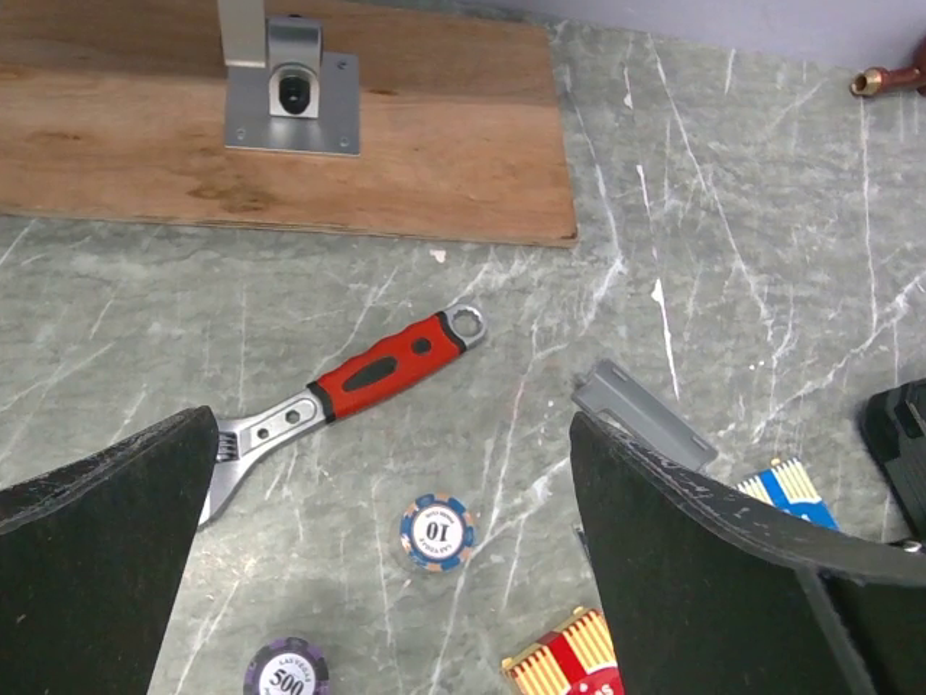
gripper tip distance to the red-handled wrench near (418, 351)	0.273 meters
